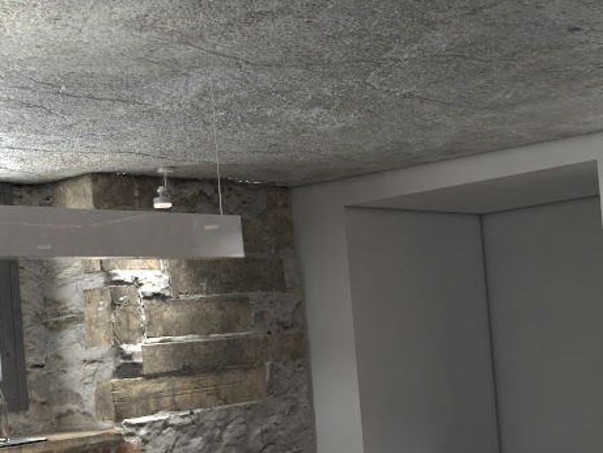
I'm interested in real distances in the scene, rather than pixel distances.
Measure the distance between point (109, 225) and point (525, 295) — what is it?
426 centimetres

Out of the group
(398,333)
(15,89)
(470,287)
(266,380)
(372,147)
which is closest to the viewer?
(15,89)

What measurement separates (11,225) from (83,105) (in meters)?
1.07

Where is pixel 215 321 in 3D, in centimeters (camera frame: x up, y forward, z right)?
(-43, 529, -40)

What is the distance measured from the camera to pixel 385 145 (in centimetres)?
484

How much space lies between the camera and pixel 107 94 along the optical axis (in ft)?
11.2

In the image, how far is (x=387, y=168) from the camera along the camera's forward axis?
5.52 metres

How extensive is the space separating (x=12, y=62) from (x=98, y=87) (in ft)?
1.30

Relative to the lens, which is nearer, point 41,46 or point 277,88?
point 41,46

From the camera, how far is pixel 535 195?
241 inches

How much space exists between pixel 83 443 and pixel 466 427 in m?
2.60

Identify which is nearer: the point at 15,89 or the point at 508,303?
the point at 15,89

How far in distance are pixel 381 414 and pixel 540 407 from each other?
122cm

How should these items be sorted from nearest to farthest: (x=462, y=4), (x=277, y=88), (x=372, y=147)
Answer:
1. (x=462, y=4)
2. (x=277, y=88)
3. (x=372, y=147)

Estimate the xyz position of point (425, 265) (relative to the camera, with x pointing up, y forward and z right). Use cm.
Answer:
(-21, 627, 66)

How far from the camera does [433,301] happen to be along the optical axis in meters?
6.29

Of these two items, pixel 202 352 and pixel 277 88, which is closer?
pixel 277 88

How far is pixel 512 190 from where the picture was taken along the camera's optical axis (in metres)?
5.77

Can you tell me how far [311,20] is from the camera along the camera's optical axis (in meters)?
2.81

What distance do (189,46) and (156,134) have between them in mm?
1185

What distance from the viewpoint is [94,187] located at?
482 cm

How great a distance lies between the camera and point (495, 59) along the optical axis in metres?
3.42

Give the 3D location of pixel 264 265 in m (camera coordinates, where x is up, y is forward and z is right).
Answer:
(-0.19, 5.63, -0.18)
